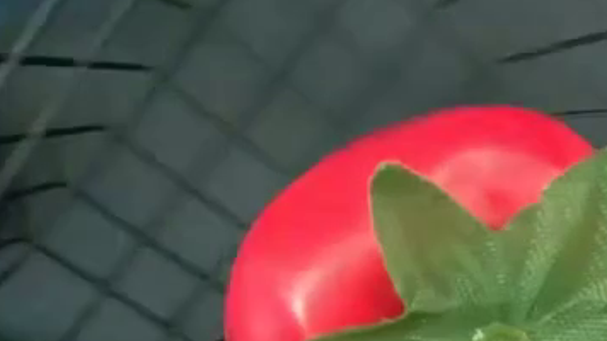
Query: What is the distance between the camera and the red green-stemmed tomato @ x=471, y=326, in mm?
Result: The camera is 58 mm from the red green-stemmed tomato @ x=471, y=326.
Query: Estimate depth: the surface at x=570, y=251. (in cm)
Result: It's 5.7 cm away.
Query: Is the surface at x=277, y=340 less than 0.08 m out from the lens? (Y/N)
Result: Y
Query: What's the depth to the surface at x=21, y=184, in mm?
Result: About 208 mm from the camera.
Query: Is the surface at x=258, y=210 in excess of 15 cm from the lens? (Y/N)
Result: Y
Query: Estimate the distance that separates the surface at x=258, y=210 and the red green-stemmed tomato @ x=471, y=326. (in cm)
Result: Roughly 15.1 cm.
